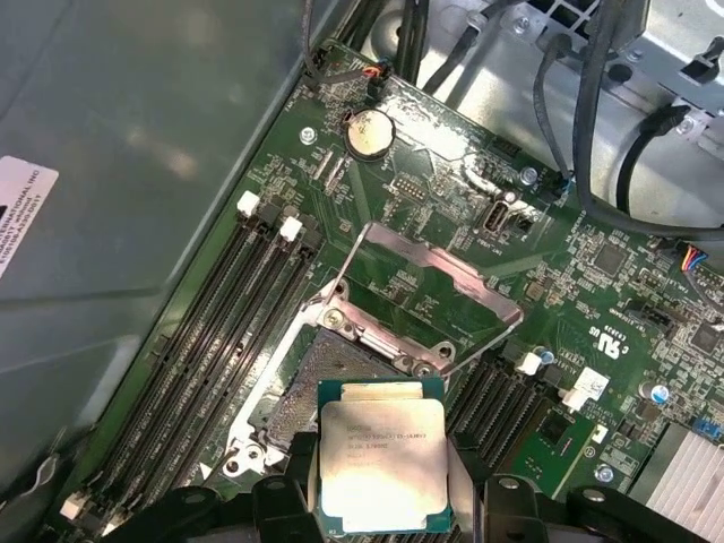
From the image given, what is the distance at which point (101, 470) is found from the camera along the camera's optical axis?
0.654ft

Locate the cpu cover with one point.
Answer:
[447, 261]

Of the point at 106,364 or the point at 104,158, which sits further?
the point at 106,364

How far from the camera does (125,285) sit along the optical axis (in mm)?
159

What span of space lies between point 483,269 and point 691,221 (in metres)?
0.110

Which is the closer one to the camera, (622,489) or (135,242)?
(135,242)

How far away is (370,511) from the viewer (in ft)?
0.493

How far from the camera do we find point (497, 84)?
0.706 feet

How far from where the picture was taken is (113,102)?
0.103 m

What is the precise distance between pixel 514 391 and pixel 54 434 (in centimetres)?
19.3

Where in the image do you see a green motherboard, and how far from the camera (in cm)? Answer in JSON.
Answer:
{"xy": [570, 300], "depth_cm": 20.4}

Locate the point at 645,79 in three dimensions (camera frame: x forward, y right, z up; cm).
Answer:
(21.2, 13.6, 9.4)

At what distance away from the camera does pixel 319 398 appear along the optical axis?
0.157 metres

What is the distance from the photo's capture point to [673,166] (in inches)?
8.53

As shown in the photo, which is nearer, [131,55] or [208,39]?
[131,55]

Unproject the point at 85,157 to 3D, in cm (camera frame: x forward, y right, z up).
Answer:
(10.4, -6.4, 2.8)

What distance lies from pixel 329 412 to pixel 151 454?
0.333 feet

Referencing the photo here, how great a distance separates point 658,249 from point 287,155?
175mm

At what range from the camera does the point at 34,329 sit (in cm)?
12.3
